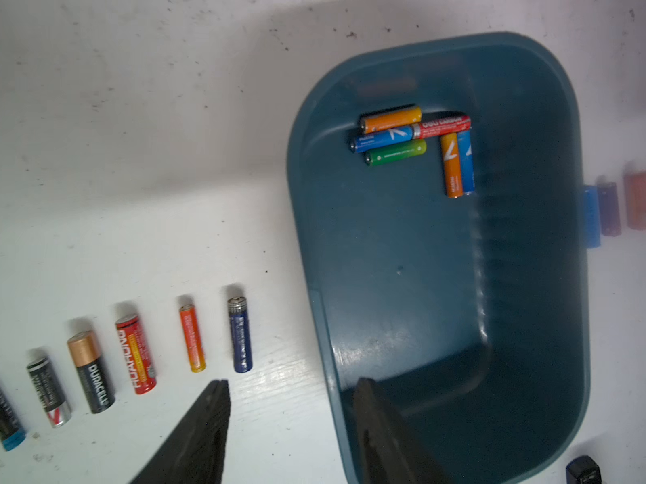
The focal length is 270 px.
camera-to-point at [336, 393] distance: 14 cm
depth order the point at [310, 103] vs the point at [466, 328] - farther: the point at [466, 328]
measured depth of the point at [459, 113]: 21 cm
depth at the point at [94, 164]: 15 cm
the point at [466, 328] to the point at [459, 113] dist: 16 cm
